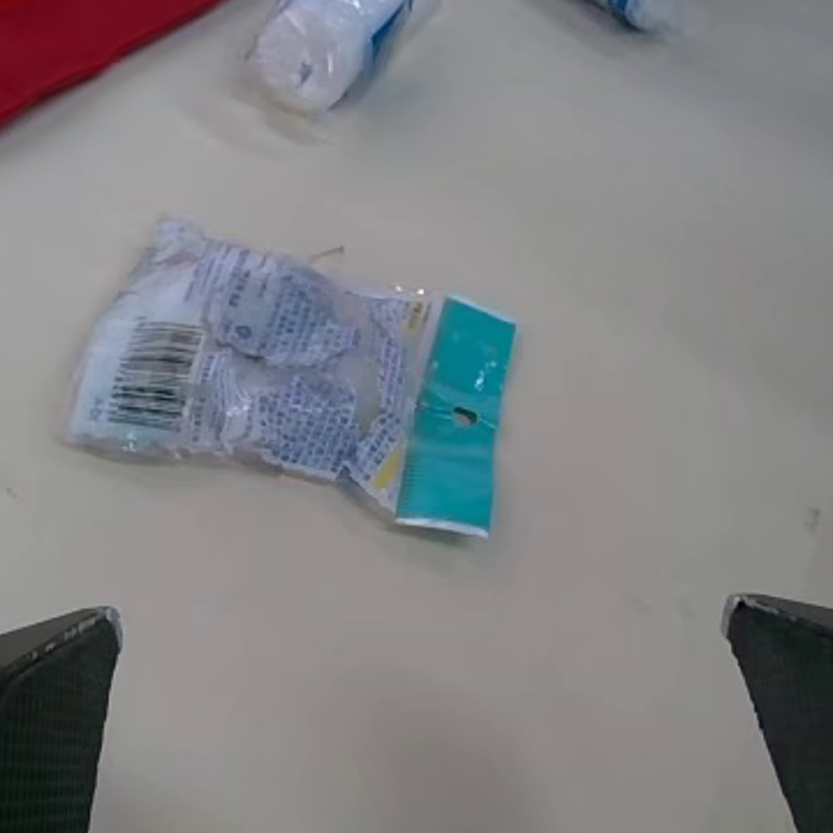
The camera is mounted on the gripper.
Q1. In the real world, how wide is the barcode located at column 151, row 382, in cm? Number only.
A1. 1.4

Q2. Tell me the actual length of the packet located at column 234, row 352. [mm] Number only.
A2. 86

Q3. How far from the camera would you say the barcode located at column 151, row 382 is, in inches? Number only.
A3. 7.1

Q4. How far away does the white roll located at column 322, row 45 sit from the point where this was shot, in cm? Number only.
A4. 24.0

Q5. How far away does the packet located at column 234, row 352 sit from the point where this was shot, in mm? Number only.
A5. 189

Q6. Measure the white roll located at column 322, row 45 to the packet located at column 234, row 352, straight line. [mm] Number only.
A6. 107

